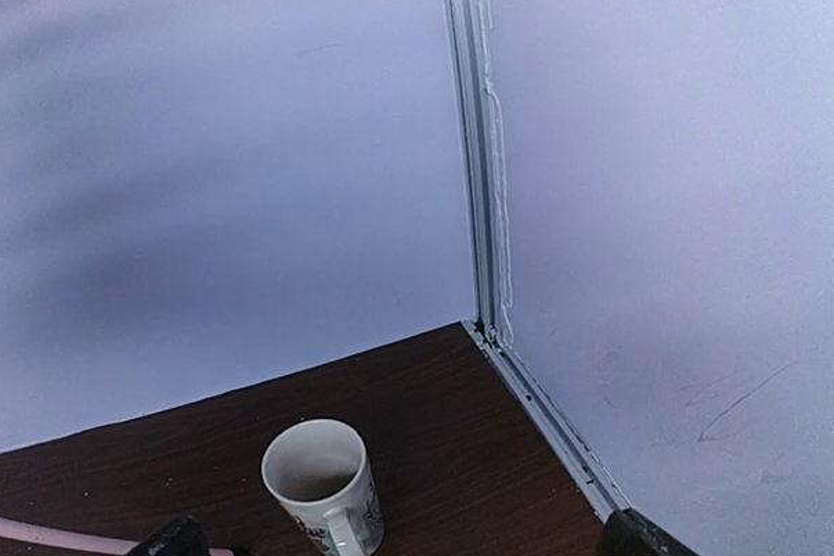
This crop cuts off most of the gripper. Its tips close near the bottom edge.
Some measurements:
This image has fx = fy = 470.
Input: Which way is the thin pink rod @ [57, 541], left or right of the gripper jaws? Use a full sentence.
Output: With respect to the fingers, the thin pink rod @ [57, 541] is located on the left.
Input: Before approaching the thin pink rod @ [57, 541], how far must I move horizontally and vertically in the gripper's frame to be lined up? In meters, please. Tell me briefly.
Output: You'd move 0.252 m to the left and 0.177 m down.
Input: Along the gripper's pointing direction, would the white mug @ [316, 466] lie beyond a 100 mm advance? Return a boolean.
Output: true
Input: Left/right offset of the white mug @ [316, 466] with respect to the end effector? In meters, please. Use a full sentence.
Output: The lateral move that lines the hand up with the white mug @ [316, 466] is 0.079 m to the left.
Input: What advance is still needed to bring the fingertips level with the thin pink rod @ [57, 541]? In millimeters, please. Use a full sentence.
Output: Along the gripper's pointing direction, the thin pink rod @ [57, 541] lies ahead of the fingertips by 95 mm.
